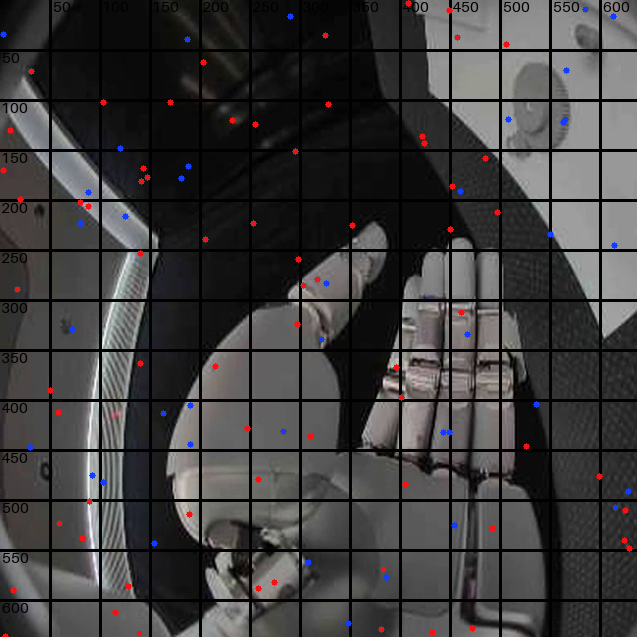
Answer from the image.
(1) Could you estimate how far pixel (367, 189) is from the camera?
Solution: It's about 87.6 centimetres away.
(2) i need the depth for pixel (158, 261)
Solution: About 155.1 centimetres.
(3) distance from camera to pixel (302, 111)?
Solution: 106.9 centimetres or so.
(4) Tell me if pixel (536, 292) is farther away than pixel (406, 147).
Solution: no
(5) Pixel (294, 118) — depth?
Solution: Its depth is about 109.8 centimetres.
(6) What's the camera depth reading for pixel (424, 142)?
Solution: I'd estimate 33.2 centimetres.
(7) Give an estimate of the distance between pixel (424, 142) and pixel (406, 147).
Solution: It comes to 68.8 centimetres.
